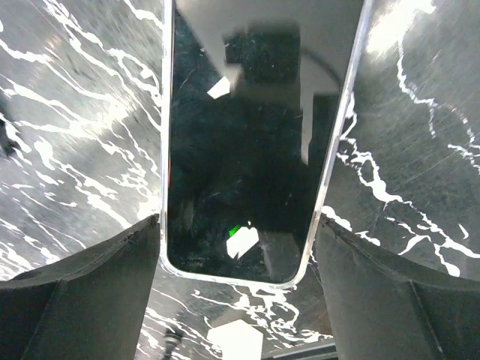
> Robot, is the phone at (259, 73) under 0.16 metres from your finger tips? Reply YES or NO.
YES
